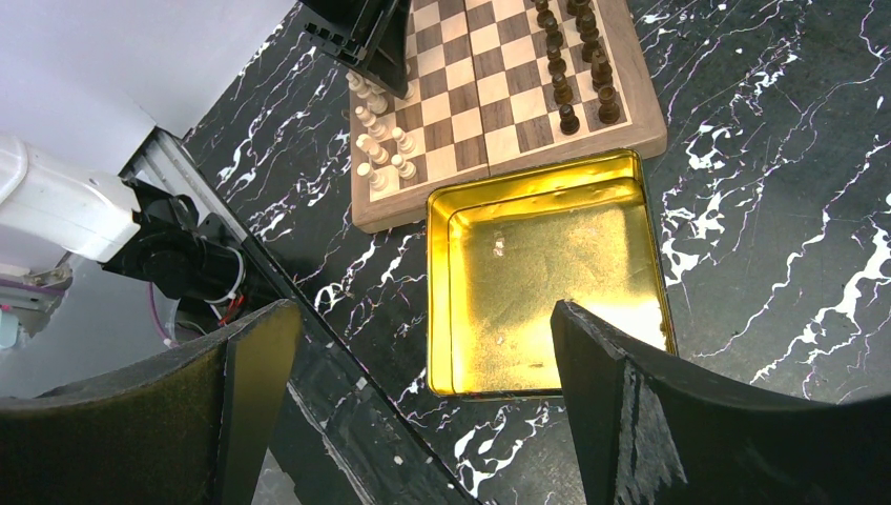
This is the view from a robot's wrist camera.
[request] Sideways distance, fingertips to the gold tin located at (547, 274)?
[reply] Right 0.093 meters.
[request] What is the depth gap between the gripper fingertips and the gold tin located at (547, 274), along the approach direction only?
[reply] 0.147 meters.
